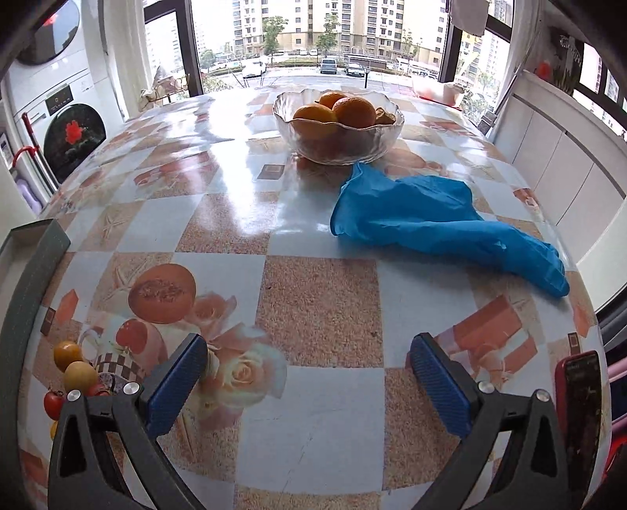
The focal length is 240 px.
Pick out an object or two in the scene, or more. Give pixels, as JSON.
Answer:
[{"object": "blue glove", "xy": [431, 219]}]

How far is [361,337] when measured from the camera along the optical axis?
4.45 inches

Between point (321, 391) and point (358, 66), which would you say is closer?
point (321, 391)

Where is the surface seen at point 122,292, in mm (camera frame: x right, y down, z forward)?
(-128, 23, 124)

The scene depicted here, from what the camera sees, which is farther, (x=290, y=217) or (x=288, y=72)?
(x=288, y=72)

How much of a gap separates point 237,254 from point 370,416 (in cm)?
11.8

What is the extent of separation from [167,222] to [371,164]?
18.5 centimetres

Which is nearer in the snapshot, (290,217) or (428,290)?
(428,290)

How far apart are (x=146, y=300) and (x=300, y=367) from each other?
102 millimetres

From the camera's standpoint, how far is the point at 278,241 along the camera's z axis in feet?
0.496

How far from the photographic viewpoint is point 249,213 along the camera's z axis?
0.168m

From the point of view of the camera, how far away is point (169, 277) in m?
0.133

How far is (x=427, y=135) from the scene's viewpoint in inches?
10.71

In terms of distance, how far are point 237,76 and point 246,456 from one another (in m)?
4.355

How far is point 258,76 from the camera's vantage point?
124.77 inches

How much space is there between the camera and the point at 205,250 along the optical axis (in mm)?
146

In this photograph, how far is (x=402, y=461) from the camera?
0.073 m

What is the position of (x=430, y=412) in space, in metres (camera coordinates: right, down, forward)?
(0.057, 0.074, 0.088)
